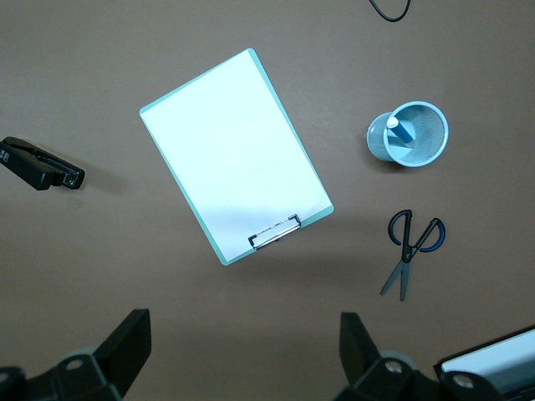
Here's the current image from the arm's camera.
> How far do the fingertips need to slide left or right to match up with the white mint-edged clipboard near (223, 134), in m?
left: 0.063
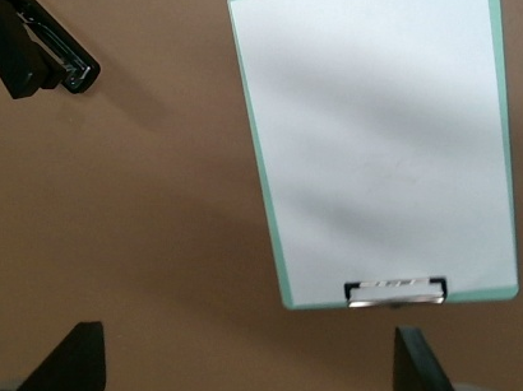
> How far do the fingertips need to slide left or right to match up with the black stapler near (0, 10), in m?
left: 0.231
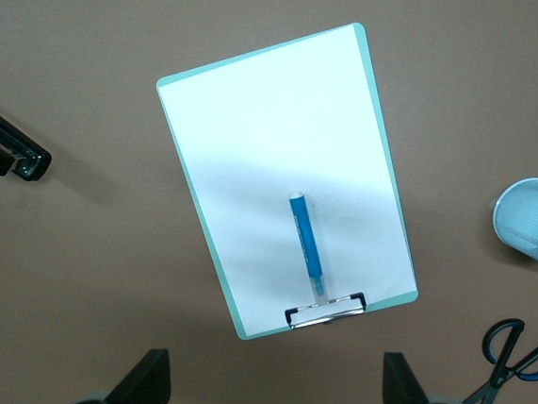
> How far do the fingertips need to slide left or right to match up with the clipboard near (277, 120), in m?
left: 0.015
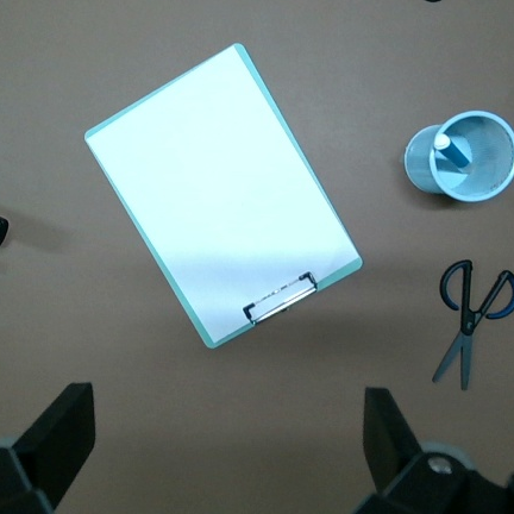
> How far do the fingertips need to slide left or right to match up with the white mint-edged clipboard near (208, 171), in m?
left: 0.052
